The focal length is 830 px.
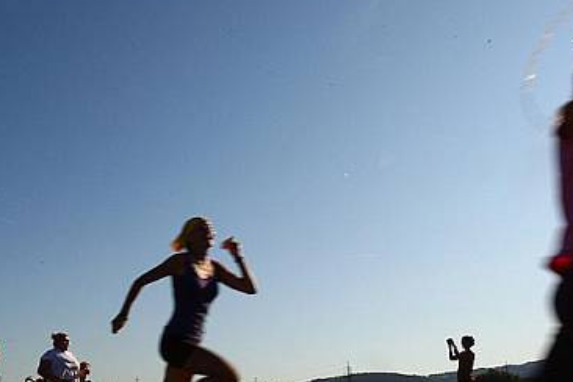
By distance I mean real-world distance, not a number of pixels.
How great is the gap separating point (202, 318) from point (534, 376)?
314cm

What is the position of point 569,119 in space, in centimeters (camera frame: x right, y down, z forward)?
(100, -25, 306)

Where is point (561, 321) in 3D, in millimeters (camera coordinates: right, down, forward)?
(917, 442, 2852)

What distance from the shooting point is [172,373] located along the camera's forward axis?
5542mm

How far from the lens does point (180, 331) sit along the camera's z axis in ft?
18.5

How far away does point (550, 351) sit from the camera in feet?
9.56

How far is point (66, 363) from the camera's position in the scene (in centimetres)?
1112

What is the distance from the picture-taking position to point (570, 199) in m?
2.96

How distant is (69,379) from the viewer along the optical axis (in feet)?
36.4

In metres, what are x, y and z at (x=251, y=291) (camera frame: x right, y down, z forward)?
(-0.26, 0.74, 6.01)

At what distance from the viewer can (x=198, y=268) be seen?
19.1 ft

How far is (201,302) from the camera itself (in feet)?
18.8

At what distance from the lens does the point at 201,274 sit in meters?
5.82
